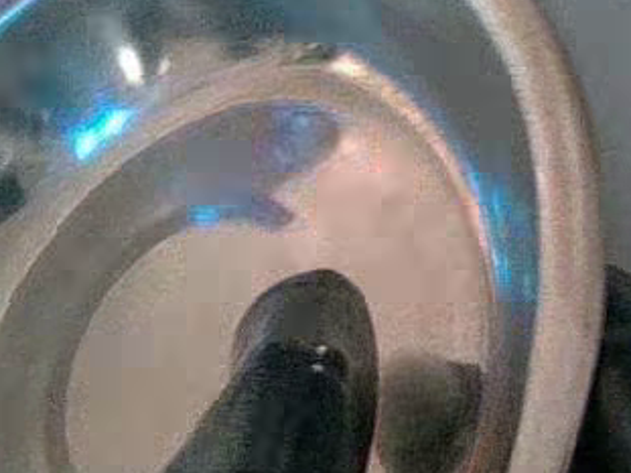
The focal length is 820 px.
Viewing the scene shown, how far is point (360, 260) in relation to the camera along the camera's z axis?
5.16 inches

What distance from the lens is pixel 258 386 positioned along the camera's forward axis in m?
0.073

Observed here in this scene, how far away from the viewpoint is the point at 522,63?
98 mm

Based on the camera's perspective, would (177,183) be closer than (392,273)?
No

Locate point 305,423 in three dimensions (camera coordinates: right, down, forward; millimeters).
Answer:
(-1, 15, 68)

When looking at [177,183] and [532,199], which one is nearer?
[532,199]

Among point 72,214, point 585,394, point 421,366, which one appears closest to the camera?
point 585,394

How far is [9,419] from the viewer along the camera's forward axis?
16.6 centimetres

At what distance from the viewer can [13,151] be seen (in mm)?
180

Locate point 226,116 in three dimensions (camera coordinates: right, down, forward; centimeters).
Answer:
(-1.7, -2.3, 16.0)

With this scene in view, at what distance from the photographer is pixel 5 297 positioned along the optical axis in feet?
0.572

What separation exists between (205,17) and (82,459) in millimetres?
86

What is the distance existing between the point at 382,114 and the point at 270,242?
0.100 feet

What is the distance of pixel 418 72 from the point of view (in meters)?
0.128

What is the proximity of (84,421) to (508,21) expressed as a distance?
10.5 centimetres

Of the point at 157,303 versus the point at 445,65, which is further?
the point at 157,303

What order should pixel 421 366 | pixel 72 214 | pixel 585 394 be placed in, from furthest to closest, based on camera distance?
pixel 72 214, pixel 421 366, pixel 585 394

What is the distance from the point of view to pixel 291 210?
0.483ft

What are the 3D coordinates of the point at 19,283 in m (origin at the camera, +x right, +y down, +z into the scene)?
(-0.061, 0.010, 0.175)

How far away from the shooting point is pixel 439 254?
121 millimetres

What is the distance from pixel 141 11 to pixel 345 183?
0.200ft

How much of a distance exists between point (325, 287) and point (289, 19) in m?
0.073

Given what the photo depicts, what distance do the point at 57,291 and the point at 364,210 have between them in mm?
72
